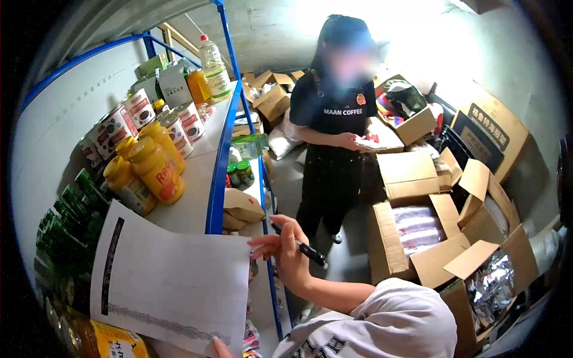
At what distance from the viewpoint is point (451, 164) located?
3.528 ft

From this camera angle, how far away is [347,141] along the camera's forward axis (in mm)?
684

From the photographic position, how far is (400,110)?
133.7 centimetres

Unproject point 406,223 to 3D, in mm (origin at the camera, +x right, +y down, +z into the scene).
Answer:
(693, 256, 946)

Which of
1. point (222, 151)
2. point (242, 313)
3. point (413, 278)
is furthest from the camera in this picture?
point (413, 278)

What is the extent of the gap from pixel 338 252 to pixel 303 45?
228.5 cm

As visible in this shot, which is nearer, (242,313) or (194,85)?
(242,313)

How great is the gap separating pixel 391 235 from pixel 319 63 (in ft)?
2.884

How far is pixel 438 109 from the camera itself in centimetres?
120.4

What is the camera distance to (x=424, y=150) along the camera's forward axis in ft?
3.691

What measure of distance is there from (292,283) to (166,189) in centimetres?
30.3

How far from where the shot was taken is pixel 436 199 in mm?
966

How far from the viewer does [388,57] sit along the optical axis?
60.47 inches

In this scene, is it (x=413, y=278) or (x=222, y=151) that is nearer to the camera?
(x=222, y=151)

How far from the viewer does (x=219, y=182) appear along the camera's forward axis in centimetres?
40.0

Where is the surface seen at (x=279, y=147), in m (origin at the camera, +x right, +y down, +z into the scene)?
(-0.160, -0.414, 2.219)

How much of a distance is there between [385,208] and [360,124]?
0.517m

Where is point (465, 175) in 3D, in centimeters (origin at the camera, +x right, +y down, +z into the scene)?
(113.7, -3.6, 80.3)

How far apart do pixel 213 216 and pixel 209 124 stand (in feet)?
1.279

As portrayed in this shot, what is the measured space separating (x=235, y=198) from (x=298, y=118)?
0.471m

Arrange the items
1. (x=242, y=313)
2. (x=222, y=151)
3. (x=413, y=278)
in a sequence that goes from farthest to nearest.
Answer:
(x=413, y=278)
(x=222, y=151)
(x=242, y=313)

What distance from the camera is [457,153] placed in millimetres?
1046
